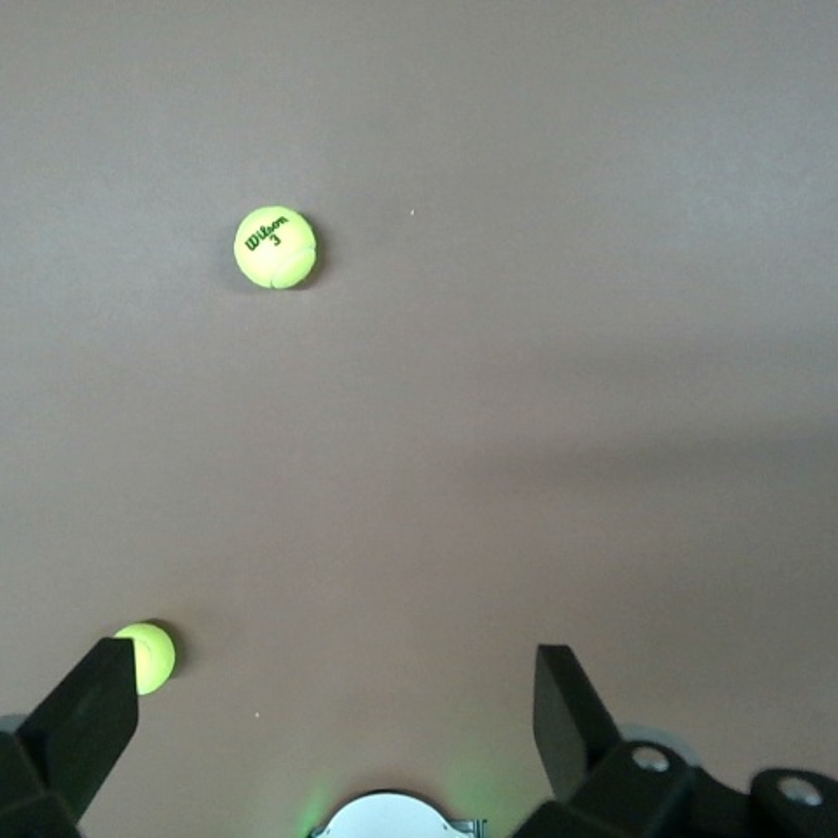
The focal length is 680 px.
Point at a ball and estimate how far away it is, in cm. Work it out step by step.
Position in the image: (274, 243)
Opposite edges: (234, 247), (315, 247)
Span in pixels = 315 - 234 = 81 px
Actual span ≈ 6.7 cm
Depth = focal length * actual span / span in pixels = 680 * 6.7 / 81 = 56.2 cm
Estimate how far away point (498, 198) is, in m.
0.602
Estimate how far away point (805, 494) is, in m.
0.647
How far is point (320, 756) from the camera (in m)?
0.729
